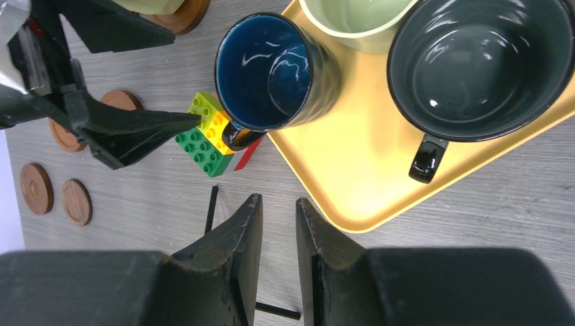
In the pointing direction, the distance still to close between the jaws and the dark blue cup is 18 centimetres.
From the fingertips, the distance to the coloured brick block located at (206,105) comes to 18 centimetres.
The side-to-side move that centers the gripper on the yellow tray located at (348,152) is 7 centimetres to the right.
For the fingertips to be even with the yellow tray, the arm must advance 12 centimetres.
